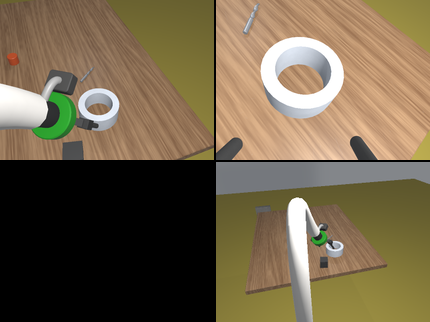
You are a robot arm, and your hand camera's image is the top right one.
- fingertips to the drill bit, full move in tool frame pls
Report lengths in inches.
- Go 3.9 in to the left, 5.8 in up and 7.1 in forward.
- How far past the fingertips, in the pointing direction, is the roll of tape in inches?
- About 5.4 in along the axis.
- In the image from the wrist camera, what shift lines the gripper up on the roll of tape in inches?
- Slide 0.2 in to the right and 3.0 in up.
